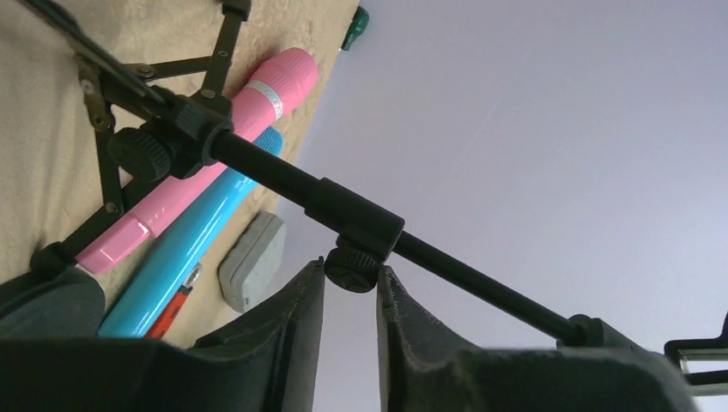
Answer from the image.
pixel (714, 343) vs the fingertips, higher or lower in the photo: Lower.
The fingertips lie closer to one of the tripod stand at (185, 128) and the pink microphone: the tripod stand.
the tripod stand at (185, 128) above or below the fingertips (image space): Above.
